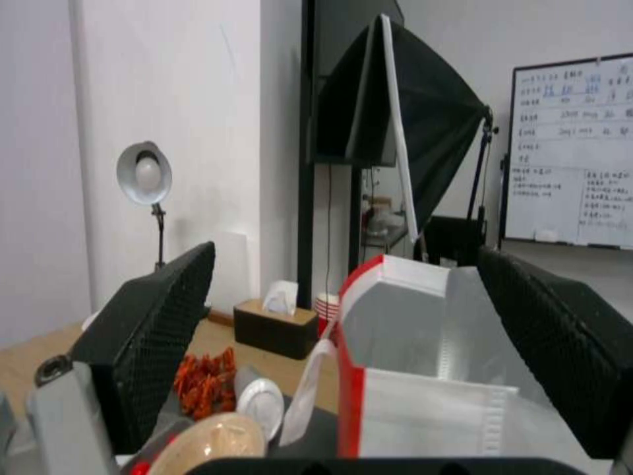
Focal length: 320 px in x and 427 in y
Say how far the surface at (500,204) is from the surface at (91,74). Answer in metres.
2.542 metres.

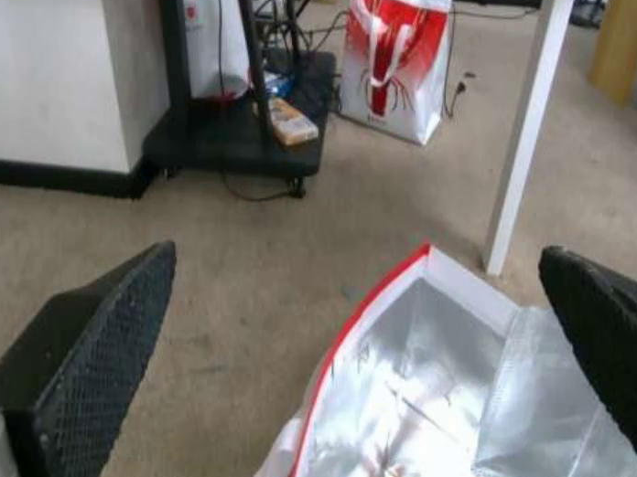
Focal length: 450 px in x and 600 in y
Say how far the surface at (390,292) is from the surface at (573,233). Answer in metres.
0.809 metres.

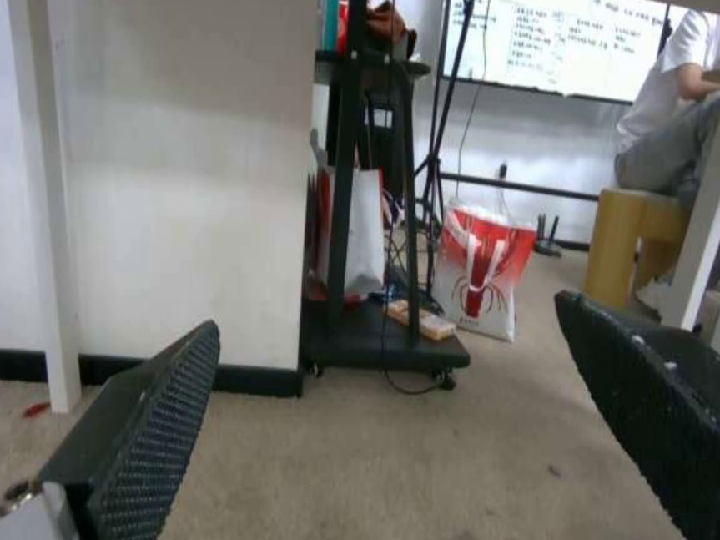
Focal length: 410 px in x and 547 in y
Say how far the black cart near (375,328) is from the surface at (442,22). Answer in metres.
1.939 metres.

